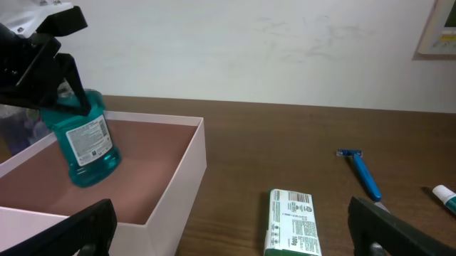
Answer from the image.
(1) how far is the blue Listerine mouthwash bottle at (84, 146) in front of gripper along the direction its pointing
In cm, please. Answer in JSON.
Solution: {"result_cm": 20.1}
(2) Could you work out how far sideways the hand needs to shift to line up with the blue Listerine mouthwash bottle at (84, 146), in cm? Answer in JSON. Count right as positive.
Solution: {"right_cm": -19.4}
